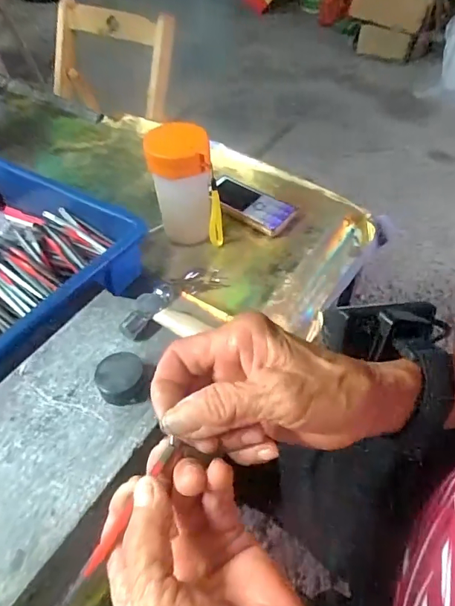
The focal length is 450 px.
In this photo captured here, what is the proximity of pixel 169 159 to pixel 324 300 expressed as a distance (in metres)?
0.24

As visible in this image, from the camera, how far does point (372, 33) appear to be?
2055mm

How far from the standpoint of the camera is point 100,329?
1.364ft

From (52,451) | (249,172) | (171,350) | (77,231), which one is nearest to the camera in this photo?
(171,350)

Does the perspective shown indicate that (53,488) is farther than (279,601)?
Yes

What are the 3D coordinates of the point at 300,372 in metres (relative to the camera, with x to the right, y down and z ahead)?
(0.034, 0.033, 0.213)

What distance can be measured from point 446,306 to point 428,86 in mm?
1278

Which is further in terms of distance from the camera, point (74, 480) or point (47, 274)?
point (47, 274)

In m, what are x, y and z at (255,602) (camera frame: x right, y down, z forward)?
(0.012, 0.125, 0.192)

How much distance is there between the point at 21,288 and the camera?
45.0 cm

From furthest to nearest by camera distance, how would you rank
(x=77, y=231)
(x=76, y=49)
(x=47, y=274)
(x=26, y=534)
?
(x=76, y=49)
(x=77, y=231)
(x=47, y=274)
(x=26, y=534)

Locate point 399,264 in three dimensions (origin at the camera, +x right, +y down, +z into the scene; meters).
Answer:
(0.508, -0.114, 1.320)

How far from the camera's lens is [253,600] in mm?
193

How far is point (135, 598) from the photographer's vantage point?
181 millimetres

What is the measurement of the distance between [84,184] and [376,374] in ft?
1.78

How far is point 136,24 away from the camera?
42.80 inches

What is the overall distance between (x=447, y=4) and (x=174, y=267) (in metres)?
1.98

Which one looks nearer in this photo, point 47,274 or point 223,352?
point 223,352

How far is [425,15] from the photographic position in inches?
75.73

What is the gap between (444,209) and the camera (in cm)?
153.3

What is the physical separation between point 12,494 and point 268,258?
358 millimetres

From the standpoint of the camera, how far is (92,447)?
1.128 feet

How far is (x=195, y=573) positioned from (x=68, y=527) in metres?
0.13
